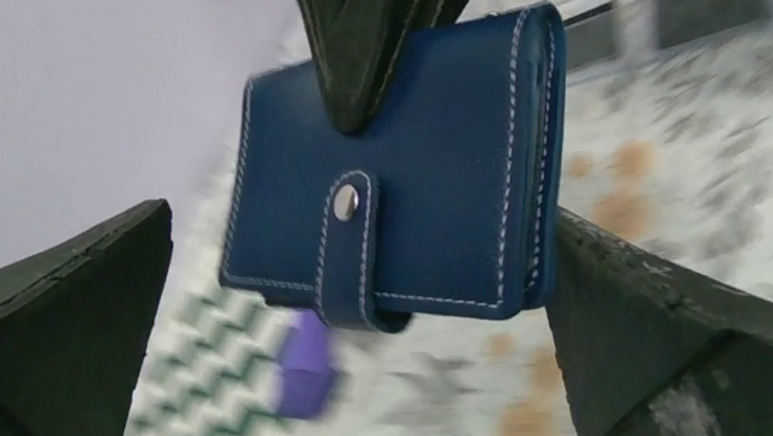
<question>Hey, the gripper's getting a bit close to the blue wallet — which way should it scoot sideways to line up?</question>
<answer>Right</answer>
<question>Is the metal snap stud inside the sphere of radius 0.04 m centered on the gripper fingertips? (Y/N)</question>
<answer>Y</answer>
